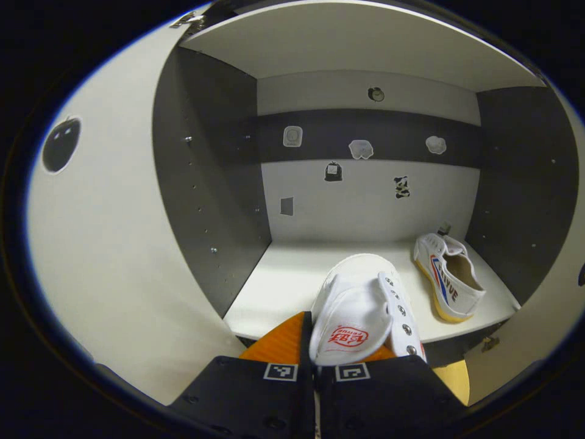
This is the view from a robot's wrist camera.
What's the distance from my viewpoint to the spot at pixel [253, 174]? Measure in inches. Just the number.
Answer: 14.6
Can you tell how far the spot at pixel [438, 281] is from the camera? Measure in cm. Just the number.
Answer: 21.3
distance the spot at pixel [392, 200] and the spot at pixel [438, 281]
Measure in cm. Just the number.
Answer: 21.7
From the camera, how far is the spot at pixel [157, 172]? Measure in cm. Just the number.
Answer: 15.1
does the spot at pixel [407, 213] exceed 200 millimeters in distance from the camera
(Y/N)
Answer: Y
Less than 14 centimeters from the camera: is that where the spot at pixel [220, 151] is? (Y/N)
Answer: N
